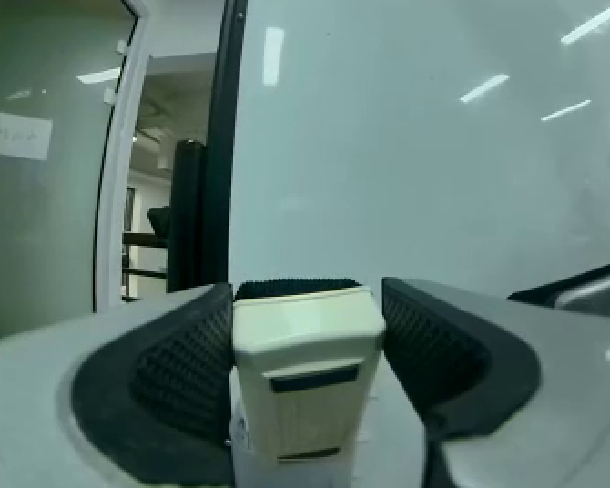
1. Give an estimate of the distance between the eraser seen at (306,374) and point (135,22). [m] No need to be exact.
about 1.96 meters
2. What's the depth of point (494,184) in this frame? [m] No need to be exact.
about 0.20 meters
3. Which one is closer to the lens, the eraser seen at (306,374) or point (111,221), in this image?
the eraser seen at (306,374)
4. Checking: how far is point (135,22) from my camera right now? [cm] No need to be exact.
about 112 centimeters
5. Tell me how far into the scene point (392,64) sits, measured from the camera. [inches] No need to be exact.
about 7 inches
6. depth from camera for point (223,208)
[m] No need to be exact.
about 0.18 meters
